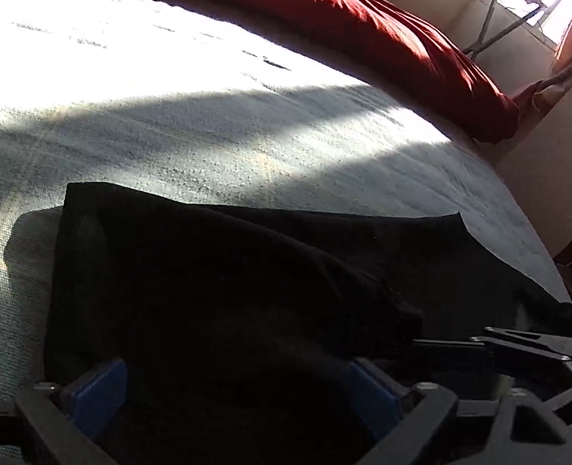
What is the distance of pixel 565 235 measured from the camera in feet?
5.10

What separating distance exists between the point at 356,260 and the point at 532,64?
2355mm

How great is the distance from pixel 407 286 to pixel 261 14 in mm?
557

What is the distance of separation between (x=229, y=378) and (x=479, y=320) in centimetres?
28.1

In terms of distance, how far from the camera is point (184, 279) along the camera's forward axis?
19.7 cm

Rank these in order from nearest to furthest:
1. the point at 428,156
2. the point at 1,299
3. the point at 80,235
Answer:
the point at 1,299 → the point at 80,235 → the point at 428,156

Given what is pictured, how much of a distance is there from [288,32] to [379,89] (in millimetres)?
195

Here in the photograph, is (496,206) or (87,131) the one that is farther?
(496,206)

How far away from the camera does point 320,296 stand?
22.8 cm

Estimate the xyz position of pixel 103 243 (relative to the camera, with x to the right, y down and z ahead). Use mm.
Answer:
(-85, 4, 184)

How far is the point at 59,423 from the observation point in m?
0.07

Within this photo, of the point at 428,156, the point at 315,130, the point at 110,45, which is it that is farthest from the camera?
the point at 428,156

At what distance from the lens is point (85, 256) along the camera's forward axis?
0.17 metres

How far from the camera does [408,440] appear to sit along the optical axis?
0.07m

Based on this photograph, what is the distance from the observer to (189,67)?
39.9 cm

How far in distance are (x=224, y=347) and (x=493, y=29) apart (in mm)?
2794

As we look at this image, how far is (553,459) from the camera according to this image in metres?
0.06

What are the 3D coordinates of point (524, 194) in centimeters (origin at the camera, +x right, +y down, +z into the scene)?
(116.5, -20.0, 180.6)

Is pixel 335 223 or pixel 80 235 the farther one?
pixel 335 223

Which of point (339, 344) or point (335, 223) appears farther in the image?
point (335, 223)

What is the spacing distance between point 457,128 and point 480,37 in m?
1.83

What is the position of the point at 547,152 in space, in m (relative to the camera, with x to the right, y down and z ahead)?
(1.286, -0.408, 1.742)

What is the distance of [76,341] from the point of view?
148 millimetres
